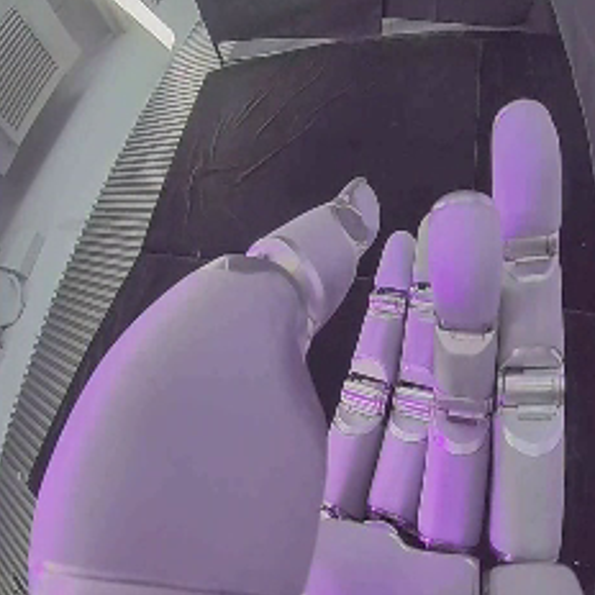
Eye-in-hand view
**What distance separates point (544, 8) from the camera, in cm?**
76.1 cm.

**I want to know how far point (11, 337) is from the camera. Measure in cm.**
About 134.2 cm.

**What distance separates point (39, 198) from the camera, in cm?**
About 163.6 cm from the camera.

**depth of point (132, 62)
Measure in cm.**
It's about 196.0 cm away.

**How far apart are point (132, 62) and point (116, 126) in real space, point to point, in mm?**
They're about 491 mm apart.

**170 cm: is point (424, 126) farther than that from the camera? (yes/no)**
No.

